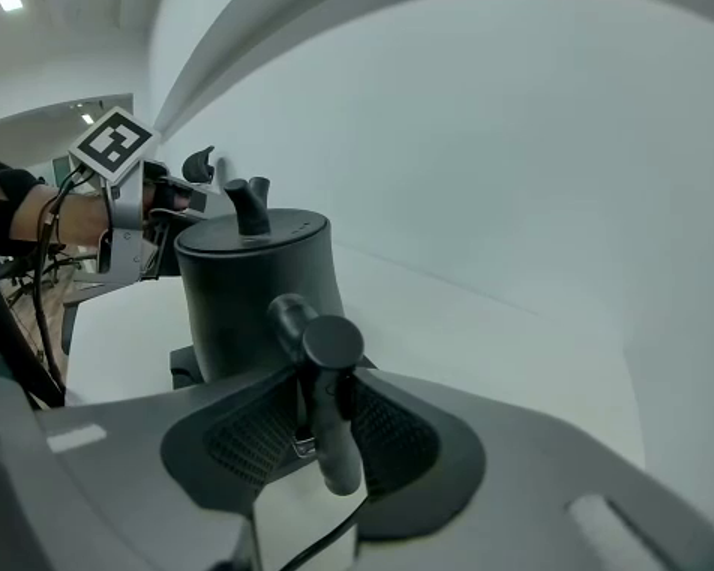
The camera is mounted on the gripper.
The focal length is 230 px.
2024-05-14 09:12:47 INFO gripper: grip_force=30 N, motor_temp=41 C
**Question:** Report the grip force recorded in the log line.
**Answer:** 30 N

**Question:** How far into the scene is the dark rod-shaped handle at (339,433), counting from the camera in cm? Round it.
**Answer:** 11 cm

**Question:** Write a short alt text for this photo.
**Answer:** A gripper holds the handle of a dark kettle on a white surface, with a person's arm and a second device at the left.

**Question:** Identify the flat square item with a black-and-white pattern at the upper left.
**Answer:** It is a fiducial marker, a printed tag that a camera can track.

**Question:** Report the depth value at point (164,285). (in cm) Round it.
**Answer:** 41 cm

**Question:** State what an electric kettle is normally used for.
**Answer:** It is normally used for boiling water.

**Question:** What distance separates point (312,188) from the camera in cm? Round it.
**Answer:** 61 cm

